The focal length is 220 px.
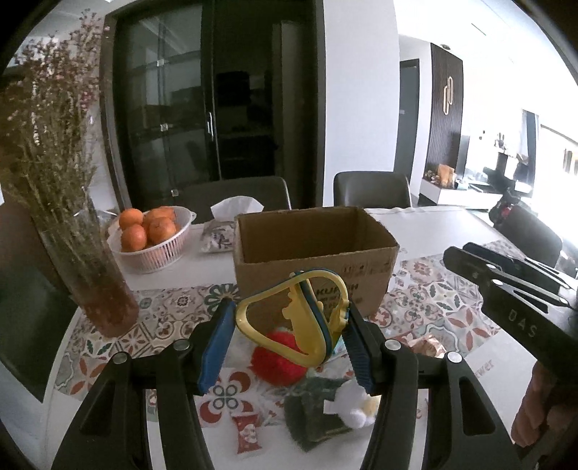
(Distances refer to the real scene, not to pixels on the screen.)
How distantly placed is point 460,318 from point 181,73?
5.993ft

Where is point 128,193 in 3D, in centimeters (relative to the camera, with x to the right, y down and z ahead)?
(-123.9, -41.4, 139.1)

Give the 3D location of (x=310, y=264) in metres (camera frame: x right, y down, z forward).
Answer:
(0.030, 0.024, 0.275)

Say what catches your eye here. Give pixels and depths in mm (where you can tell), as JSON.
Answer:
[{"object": "white plush toy", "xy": [354, 409], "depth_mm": 177}, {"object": "open cardboard box", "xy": [311, 253]}, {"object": "tissue pack", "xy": [235, 210]}, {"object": "dark green cloth", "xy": [314, 409], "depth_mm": 215}, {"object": "red pompom ball", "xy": [278, 362], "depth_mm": 248}]

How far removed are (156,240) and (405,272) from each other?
1.934 feet

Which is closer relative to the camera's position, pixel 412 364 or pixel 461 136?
pixel 412 364

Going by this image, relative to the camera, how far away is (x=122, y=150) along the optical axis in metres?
1.204

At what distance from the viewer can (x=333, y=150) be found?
4.648 ft

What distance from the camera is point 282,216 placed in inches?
15.44

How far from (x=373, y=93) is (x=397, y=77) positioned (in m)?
0.282

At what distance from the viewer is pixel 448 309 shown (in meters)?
0.363

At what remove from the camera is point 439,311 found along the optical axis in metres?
0.363

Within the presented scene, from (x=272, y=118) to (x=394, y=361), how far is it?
5.534 ft

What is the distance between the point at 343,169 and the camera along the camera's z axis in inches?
59.27

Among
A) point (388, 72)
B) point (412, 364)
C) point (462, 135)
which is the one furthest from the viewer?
point (462, 135)

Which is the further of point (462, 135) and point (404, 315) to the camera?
point (462, 135)

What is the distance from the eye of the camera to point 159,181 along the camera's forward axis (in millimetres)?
1429

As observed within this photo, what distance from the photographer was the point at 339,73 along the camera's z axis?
1.111m
